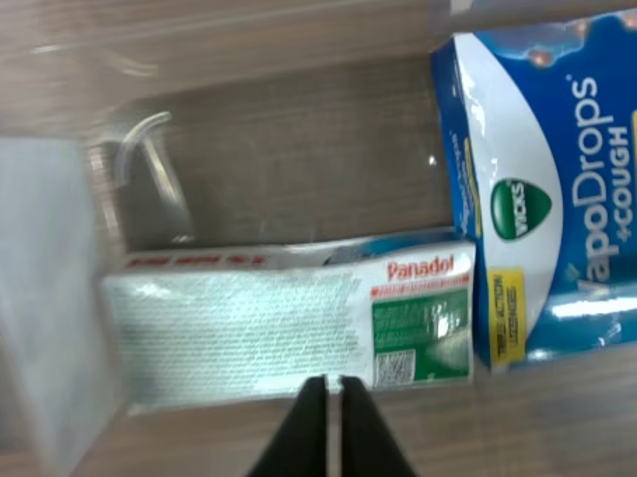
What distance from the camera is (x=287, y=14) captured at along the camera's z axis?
161mm

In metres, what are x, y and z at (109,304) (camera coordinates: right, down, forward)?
(-0.066, 0.021, 0.147)

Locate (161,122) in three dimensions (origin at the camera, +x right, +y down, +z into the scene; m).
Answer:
(-0.057, -0.042, 0.167)

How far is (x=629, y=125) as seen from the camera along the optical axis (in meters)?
0.14

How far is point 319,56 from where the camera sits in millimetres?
164

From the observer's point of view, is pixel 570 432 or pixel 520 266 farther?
pixel 570 432

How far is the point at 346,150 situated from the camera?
17.1cm

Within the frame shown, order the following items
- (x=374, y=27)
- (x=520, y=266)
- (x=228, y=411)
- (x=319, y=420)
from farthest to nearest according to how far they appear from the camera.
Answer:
(x=228, y=411) → (x=374, y=27) → (x=520, y=266) → (x=319, y=420)

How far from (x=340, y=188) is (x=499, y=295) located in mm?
69

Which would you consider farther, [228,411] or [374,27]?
[228,411]

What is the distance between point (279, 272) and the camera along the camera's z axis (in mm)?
142

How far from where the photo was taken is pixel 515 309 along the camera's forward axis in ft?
0.48

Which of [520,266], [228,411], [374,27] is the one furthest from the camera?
[228,411]

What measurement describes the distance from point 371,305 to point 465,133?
0.06 meters

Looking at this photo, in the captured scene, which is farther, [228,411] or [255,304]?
[228,411]

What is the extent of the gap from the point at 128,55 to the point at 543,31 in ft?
0.46

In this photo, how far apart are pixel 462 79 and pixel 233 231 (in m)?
0.10

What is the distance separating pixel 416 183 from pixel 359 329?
63mm

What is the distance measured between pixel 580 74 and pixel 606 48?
12 mm

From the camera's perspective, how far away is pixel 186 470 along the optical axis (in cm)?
19.6

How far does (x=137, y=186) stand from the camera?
0.563ft

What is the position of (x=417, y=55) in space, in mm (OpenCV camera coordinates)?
(37, -67, 165)

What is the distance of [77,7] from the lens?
15.9cm
